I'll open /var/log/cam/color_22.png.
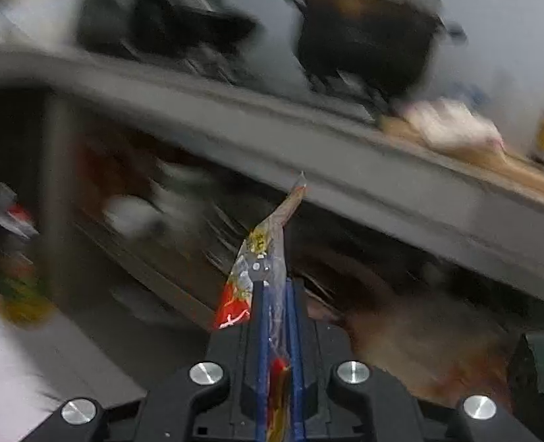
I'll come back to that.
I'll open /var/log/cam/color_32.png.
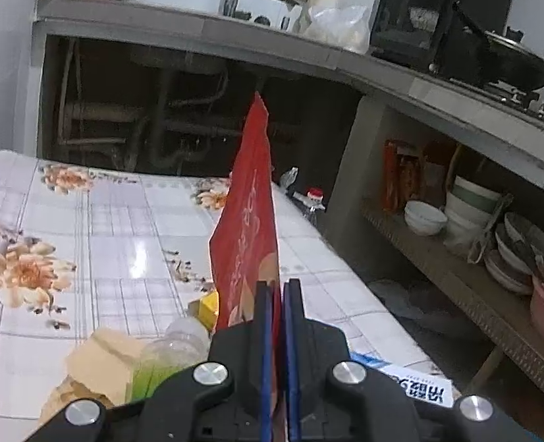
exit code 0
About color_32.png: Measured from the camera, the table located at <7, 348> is 0.309 m away.
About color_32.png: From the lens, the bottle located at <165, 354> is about 0.293 m away.
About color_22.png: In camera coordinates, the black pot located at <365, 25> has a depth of 0.613 m.
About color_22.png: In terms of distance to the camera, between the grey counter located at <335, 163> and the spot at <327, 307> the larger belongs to the spot at <327, 307>.
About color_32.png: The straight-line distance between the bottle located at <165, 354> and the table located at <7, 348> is 0.168 m.
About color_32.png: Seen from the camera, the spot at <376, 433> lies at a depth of 0.063 m.
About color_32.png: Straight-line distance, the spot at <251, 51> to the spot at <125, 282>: 0.893 m.
